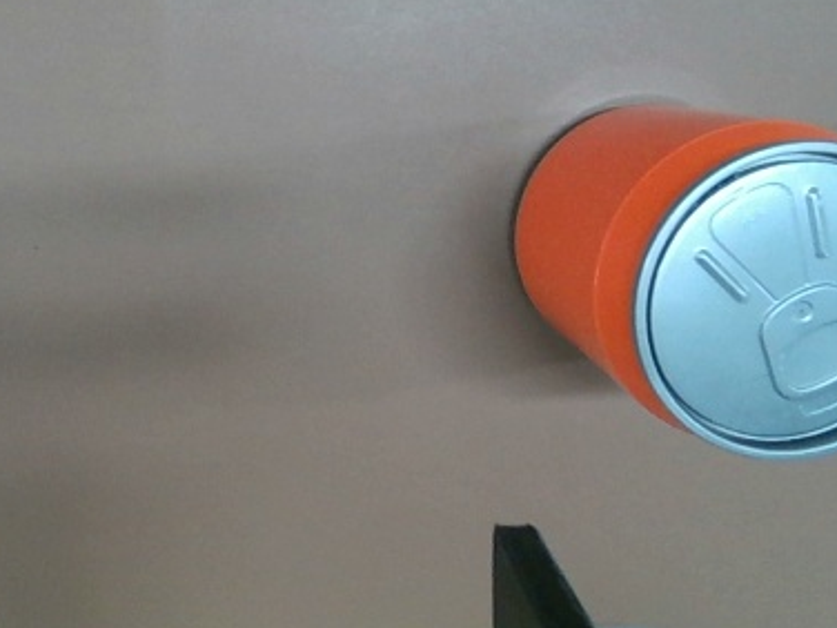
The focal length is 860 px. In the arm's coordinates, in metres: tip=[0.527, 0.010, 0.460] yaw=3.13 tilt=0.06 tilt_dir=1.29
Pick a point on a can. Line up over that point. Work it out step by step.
Can: at (753, 272)
Spot straight below the gripper: (285, 199)
Gap right in the picture ~ 0.236 m
Gap up in the picture ~ -0.010 m
Picture right, in the arm's axes = (cos(yaw), sin(yaw)) = (cos(3.13), sin(3.13)) = (-1.000, 0.012)
Picture up, in the arm's axes = (-sin(yaw), cos(yaw)) = (-0.012, -1.000)
Move = gap right * picture right + gap up * picture up = 0.236 * (-1.000, 0.012) + (-0.010) * (-0.012, -1.000) = (-0.236, 0.013) m
Target = tip + move = (0.527, 0.010) + (-0.236, 0.013) = (0.291, 0.023) m
Distance to move = sqrt((-0.236)**2 + 0.013**2) = 0.236 m
Lined up before the move (within 0.02 m)? 0.236 >= 0.02, so no
